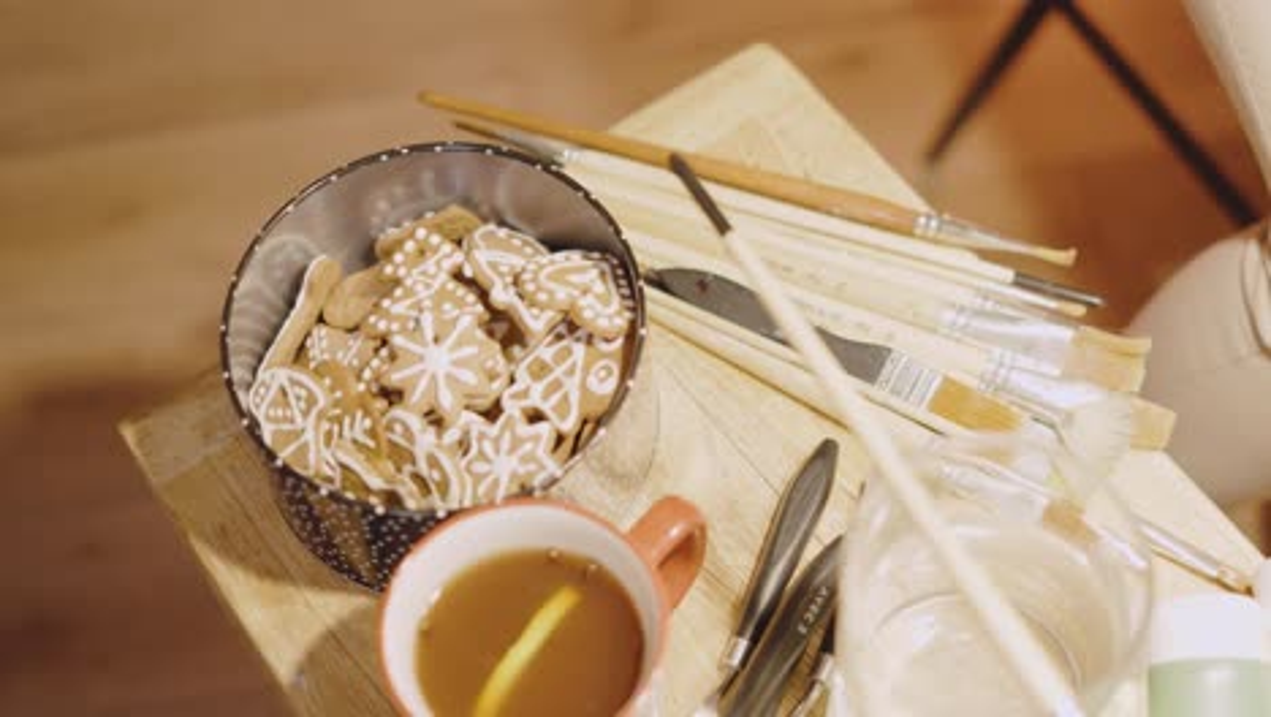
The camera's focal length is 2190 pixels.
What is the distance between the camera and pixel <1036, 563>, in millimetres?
The camera sees pixel <1036, 563> at a depth of 830 mm.
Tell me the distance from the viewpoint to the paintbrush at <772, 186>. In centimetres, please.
From the viewpoint of this photo, the paintbrush at <772, 186> is 95.4 cm away.
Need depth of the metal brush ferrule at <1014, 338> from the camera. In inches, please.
The camera is separated from the metal brush ferrule at <1014, 338> by 36.0 in.
